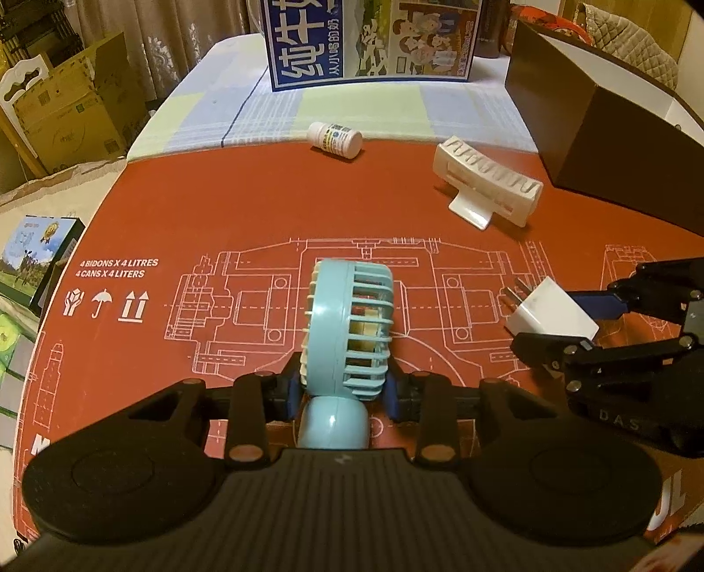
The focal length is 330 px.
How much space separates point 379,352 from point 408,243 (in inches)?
4.99

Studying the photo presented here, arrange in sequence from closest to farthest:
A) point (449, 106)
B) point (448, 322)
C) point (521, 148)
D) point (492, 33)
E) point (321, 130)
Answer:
point (448, 322) < point (321, 130) < point (521, 148) < point (449, 106) < point (492, 33)

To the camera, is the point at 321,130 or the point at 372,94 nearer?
the point at 321,130

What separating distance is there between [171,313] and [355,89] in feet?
1.098

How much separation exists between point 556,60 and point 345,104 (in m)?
0.246

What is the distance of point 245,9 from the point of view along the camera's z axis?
1.011 metres

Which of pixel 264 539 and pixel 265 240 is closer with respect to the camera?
pixel 264 539

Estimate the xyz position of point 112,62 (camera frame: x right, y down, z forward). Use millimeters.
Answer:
(-738, -695, 675)

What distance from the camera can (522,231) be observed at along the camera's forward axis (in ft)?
0.779

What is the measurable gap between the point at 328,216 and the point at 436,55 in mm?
301

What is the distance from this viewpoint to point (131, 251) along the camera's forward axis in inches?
9.14

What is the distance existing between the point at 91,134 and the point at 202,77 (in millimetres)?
694

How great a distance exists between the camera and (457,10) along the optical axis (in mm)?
289

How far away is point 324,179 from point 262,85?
0.743ft

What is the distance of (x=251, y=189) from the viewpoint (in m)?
0.265

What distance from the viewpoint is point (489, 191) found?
218 mm

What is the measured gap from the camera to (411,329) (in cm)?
19.3

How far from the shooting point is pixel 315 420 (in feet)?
0.386

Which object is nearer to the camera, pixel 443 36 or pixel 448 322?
pixel 448 322

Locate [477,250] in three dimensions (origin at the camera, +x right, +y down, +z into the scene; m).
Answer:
(0.098, -0.021, 0.226)

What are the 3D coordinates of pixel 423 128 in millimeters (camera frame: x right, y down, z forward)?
(84, -159, 313)

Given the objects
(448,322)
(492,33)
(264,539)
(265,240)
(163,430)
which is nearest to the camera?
(264,539)

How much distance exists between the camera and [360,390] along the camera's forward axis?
0.393 feet
